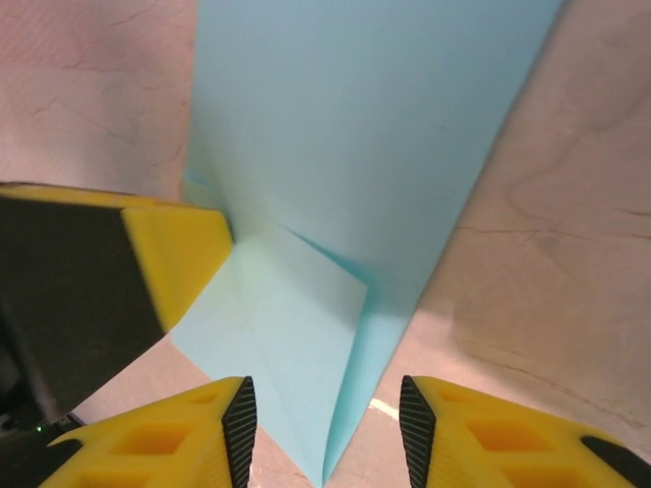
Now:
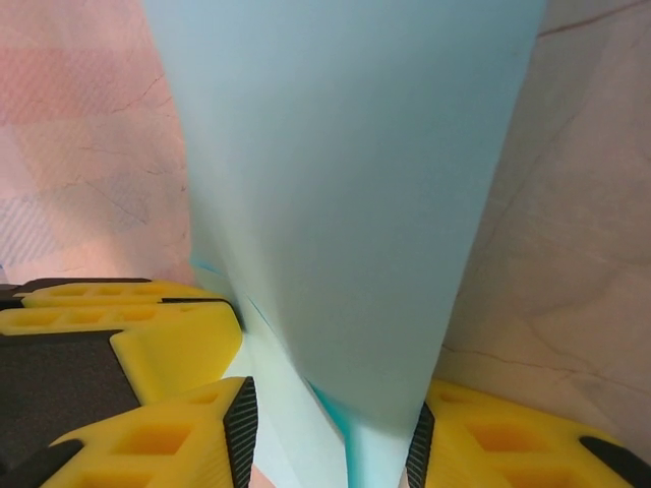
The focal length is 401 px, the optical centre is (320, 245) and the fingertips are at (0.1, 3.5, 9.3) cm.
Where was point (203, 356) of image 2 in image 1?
[198, 253]
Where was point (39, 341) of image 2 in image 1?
[48, 209]
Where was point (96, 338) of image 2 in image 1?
[106, 211]
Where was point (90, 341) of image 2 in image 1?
[101, 212]
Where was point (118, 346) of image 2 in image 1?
[129, 218]
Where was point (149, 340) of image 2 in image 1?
[157, 220]
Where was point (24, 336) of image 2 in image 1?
[33, 201]
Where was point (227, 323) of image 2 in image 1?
[220, 230]
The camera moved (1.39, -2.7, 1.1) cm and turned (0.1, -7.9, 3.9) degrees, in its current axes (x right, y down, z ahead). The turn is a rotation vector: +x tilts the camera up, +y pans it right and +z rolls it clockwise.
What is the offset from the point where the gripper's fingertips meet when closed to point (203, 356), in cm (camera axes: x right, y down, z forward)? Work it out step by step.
Same point in image 1: (198, 253)
Lens distortion: small
With the camera's turn undone = (198, 253) rotated by (-0.1, 7.9, -3.9) degrees = (257, 260)
Parallax in y = 260 - 356 = -96 px
Pixels from centre = 260 - 245 = 15 px
Depth = (focal length × move down - pixels from centre × move ahead) / parallax = (401 × (-2.7) - 15 × 1.1) / (-96) = (-1082.7 - 16.5) / (-96) = -1099.2 / (-96) = 11.5 cm
Right of the camera = (x - centre x) × depth / focal length = (203 - 320) × 11.5 / 401 = -3.4 cm
Down from the camera = (y - centre y) × depth / focal length = (356 - 245) × 11.5 / 401 = 3.2 cm
From the fingertips = (right, down, depth) - fingertips = (-3.4, 3.2, 11.5) - (0.1, 3.5, 9.3) = (-3.5, -0.3, 2.2) cm
Would the fingertips close on that exact spot? no
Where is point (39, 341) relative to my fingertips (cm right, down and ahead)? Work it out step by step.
Same point in image 1: (48, 209)
Lens distortion: small
With the camera's turn undone = (48, 209) rotated by (-0.1, 7.9, -3.9) degrees = (121, 228)
Parallax in y = 228 - 341 = -113 px
Pixels from centre = 228 - 245 = -17 px
Depth = (focal length × move down - pixels from centre × move ahead) / parallax = (401 × (-2.7) - (-17) × 1.1) / (-113) = (-1082.7 - (-18.7)) / (-113) = -1064 / (-113) = 9.4 cm
Right of the camera = (x - centre x) × depth / focal length = (39 - 320) × 9.4 / 401 = -6.6 cm
Down from the camera = (y - centre y) × depth / focal length = (341 - 245) × 9.4 / 401 = 2.3 cm
From the fingertips = (right, down, depth) - fingertips = (-6.6, 2.3, 9.4) - (0.1, 3.5, 9.3) = (-6.7, -1.2, 0.1) cm
Would the fingertips close on that exact spot? no
